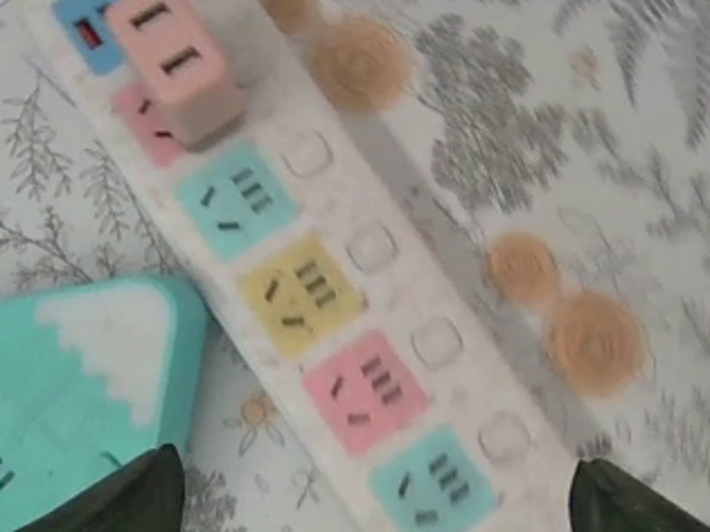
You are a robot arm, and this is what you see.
Q1. Please determine how far apart the strip @ (x=483, y=503) and the pink plug @ (x=181, y=57) are.
[A] 18.0 centimeters [B] 35.5 centimeters
A1. A

Q2. What's the camera's distance to the pink plug @ (x=181, y=57)?
[A] 29.2 centimeters [B] 13.6 centimeters [C] 19.9 centimeters
A2. A

Q3. how far away is the strip @ (x=483, y=503) from the camera in this shot
[A] 57.9 centimeters [B] 30.3 centimeters
A3. B

Q4. Quick one: depth of the spot at pixel (x=224, y=379)?
[A] 63.4 centimeters [B] 34.3 centimeters
A4. B

